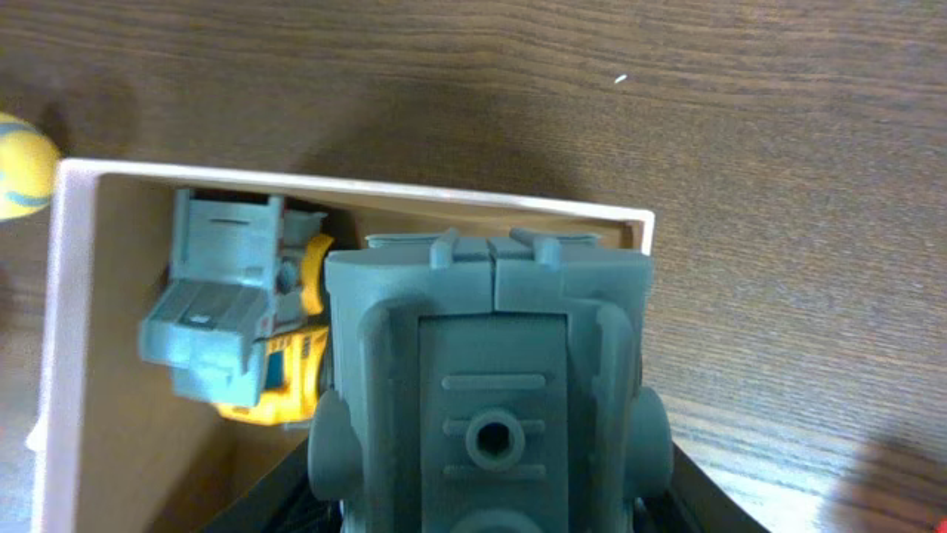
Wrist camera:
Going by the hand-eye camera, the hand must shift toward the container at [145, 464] down.
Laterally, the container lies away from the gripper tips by 5.2 inches left.
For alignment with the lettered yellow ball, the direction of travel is left.
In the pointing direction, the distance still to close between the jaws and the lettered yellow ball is 6.9 inches.
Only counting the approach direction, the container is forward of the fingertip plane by 2.7 inches.
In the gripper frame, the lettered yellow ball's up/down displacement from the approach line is 0.9 inches up.
